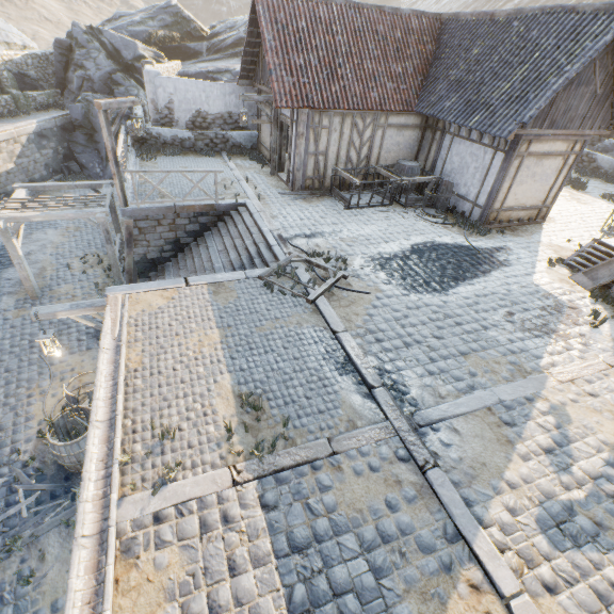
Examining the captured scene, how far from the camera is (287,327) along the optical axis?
274 inches

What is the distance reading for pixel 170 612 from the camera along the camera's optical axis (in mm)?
3458

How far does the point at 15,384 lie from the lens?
352 inches

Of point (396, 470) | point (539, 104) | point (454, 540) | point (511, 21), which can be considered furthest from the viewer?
point (511, 21)

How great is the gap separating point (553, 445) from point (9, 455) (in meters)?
10.7

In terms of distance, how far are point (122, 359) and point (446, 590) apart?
547cm

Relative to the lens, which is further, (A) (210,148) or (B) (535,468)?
(A) (210,148)

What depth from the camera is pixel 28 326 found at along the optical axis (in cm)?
1060

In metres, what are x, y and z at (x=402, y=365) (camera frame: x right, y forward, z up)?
(1.75, 6.45, -1.07)

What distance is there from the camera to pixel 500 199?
11362 millimetres

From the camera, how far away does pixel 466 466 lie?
5.03 meters

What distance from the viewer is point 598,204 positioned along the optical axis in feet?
50.1

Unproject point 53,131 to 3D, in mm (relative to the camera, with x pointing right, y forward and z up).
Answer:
(-15035, 19223, 10409)

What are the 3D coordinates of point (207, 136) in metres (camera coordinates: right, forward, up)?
(-4.84, 15.99, 8.23)

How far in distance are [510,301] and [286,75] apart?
9.72m

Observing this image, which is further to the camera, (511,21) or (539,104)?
(511,21)

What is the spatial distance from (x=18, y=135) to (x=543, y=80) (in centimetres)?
2300

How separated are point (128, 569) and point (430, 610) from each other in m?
3.20

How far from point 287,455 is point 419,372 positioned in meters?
2.90

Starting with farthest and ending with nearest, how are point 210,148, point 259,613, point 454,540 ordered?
point 210,148
point 454,540
point 259,613

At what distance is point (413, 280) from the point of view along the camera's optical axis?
28.9 ft

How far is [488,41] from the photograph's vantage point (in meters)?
11.4

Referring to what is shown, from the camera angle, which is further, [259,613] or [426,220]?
[426,220]
